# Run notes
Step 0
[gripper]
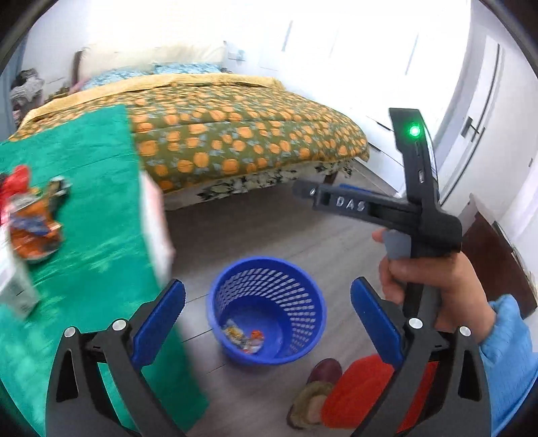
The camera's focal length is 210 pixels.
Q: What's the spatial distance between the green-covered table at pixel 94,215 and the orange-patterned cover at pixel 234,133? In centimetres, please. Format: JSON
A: {"answer_cm": 47.7}
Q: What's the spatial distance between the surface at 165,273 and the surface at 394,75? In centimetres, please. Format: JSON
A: {"answer_cm": 191.7}
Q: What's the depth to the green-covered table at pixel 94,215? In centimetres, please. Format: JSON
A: {"answer_cm": 19.1}
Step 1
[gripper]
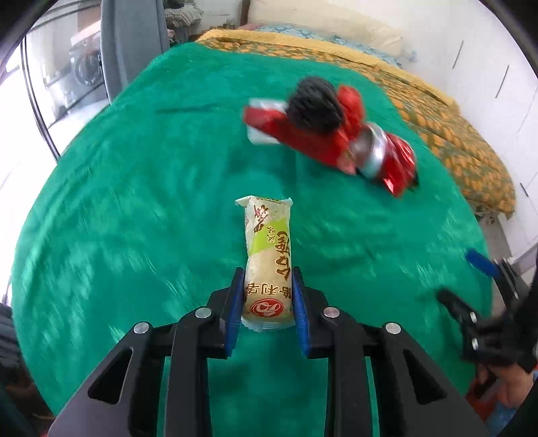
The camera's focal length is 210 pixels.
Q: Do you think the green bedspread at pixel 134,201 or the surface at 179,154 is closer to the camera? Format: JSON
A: {"answer": "green bedspread at pixel 134,201"}
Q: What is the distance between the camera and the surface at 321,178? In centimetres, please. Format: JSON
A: {"answer_cm": 19.9}
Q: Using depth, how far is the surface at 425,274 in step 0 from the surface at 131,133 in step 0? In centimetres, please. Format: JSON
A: {"answer_cm": 58.3}
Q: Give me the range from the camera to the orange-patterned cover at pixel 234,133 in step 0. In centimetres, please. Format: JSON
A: {"answer_cm": 57.0}
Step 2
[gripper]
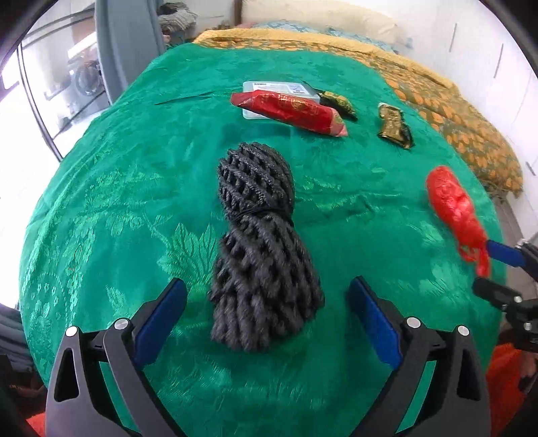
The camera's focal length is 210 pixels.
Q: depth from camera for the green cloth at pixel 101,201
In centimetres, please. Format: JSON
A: {"answer_cm": 14.9}
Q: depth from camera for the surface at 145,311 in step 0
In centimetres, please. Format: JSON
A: {"answer_cm": 7.4}
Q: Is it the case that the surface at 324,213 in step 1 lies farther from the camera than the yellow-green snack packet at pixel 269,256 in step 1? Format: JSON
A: {"answer": true}
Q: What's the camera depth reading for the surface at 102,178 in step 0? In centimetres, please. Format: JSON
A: {"answer_cm": 24.2}
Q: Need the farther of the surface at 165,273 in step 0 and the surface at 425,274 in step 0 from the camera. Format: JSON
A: {"answer": "surface at 165,273 in step 0"}
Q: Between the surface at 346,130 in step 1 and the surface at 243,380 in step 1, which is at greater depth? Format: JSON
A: {"answer": "surface at 346,130 in step 1"}
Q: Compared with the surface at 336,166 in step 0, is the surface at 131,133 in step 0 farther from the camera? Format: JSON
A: {"answer": false}
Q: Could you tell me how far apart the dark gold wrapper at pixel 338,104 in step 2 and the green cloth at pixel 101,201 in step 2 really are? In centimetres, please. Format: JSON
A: {"answer_cm": 30.2}
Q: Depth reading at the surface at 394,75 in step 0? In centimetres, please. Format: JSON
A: {"answer_cm": 109.2}
